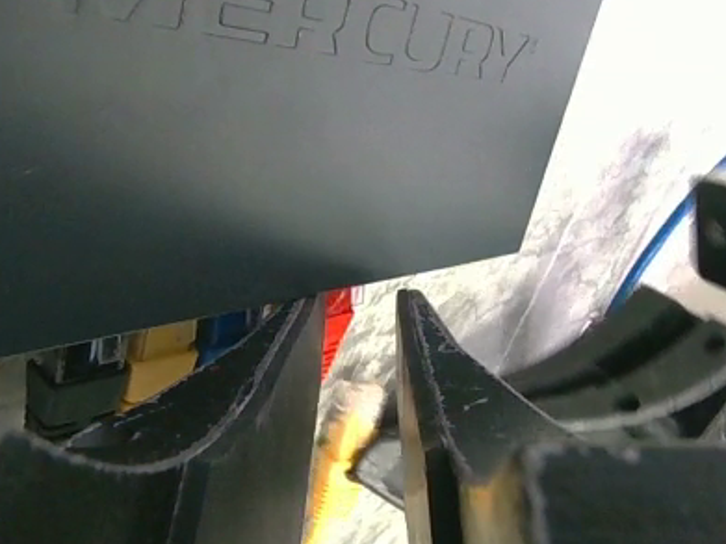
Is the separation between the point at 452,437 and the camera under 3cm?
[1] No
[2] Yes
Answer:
1
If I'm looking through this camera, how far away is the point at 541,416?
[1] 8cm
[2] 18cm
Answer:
1
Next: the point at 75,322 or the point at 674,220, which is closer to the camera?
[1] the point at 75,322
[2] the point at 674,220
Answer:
1
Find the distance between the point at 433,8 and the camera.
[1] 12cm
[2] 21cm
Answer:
1
